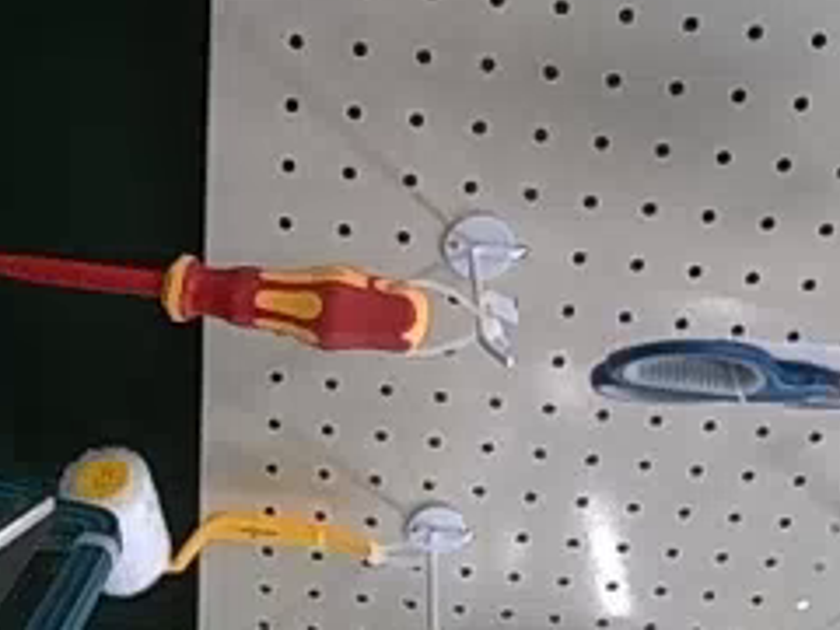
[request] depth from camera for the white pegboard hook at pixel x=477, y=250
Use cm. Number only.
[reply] 36.8
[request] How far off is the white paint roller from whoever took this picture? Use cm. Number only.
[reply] 38.1
